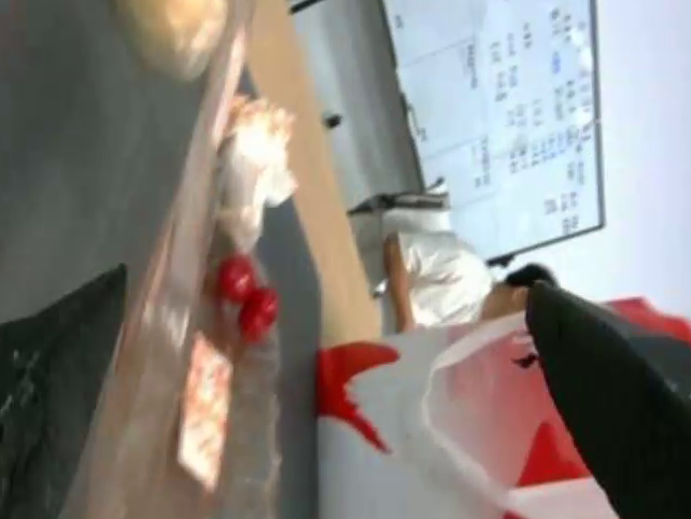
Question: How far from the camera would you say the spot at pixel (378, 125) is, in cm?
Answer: 323.5 cm

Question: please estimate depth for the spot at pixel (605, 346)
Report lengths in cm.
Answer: 10.3 cm

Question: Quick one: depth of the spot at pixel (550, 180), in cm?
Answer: 319.8 cm

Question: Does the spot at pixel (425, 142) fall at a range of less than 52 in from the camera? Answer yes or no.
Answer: No

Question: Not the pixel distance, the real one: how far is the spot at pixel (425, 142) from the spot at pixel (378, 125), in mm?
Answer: 304 mm

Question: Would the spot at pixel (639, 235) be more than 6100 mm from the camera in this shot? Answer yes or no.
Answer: No

